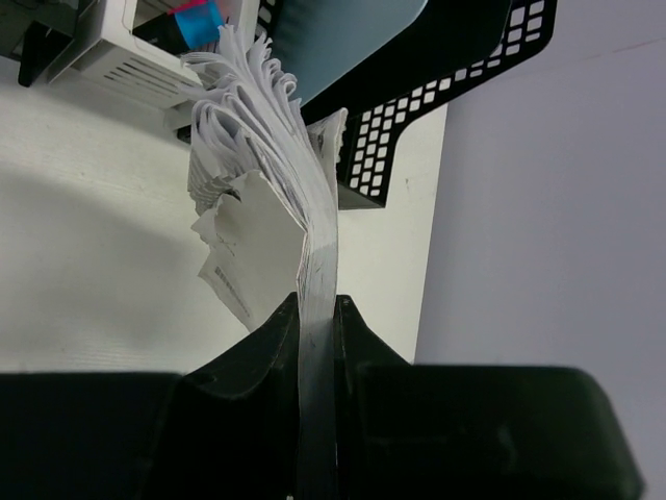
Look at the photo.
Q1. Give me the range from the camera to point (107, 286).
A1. 372 mm.

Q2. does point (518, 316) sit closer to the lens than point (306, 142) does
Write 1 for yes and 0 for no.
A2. 0

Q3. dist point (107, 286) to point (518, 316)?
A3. 635 mm.

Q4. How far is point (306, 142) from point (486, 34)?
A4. 182 mm.

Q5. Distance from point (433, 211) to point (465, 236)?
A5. 93 mm.

